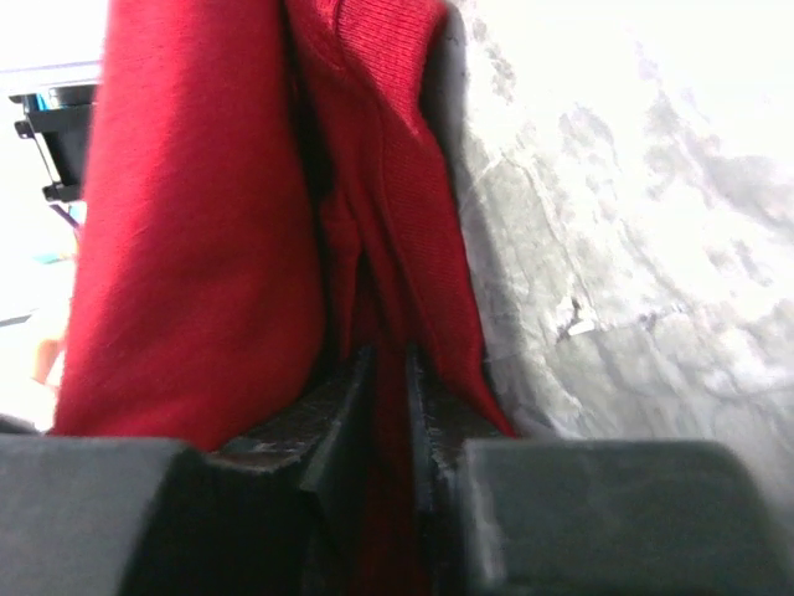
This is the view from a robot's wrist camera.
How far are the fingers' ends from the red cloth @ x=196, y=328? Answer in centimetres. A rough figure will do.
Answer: 7 cm
